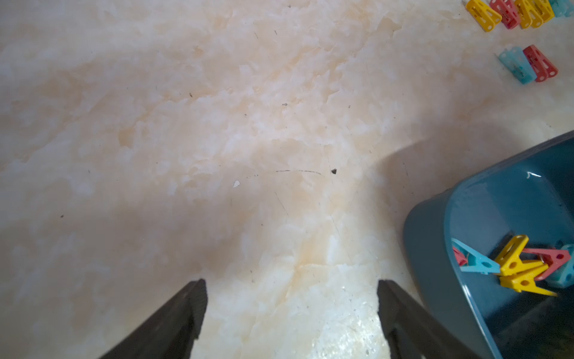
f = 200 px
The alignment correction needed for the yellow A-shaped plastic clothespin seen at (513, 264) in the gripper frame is 9.2 in right and 3.2 in down.
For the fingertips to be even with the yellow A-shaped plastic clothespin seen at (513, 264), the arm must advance 3.3 in.
